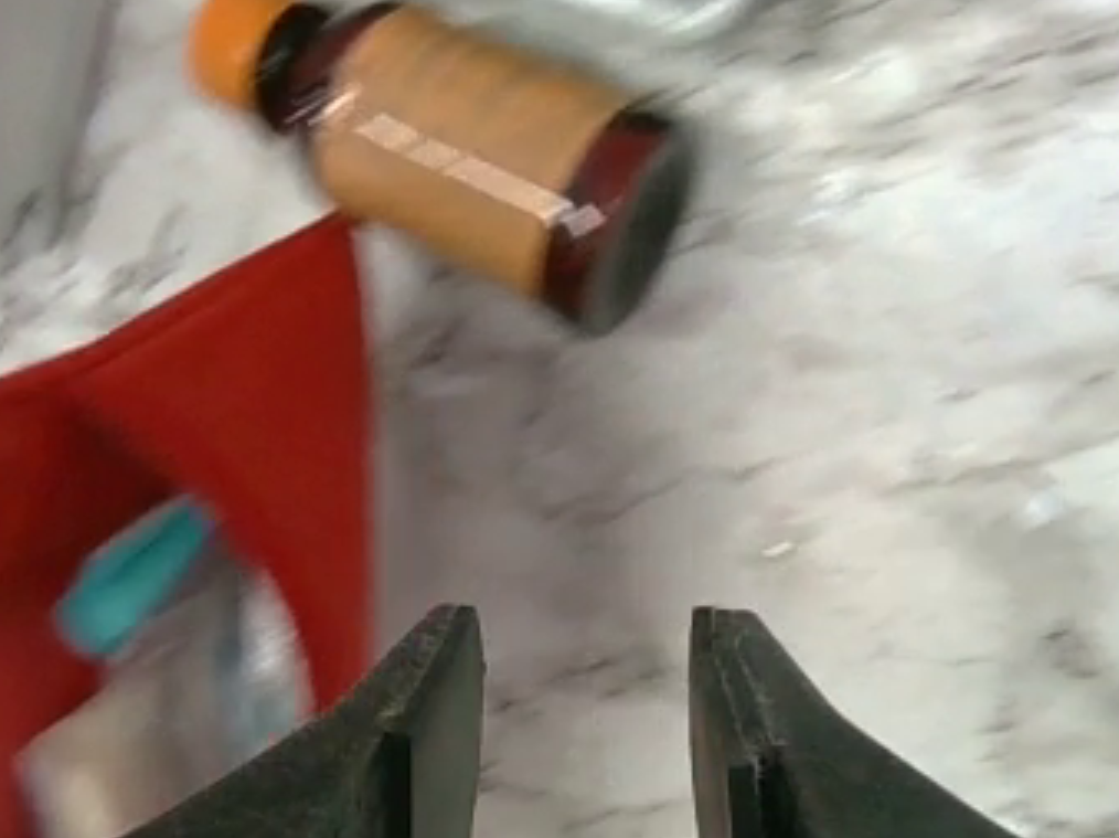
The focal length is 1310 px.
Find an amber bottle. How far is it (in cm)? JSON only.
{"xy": [501, 154], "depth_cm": 22.9}
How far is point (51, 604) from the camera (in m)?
0.225
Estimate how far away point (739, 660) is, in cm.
12.3
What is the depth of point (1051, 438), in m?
0.249
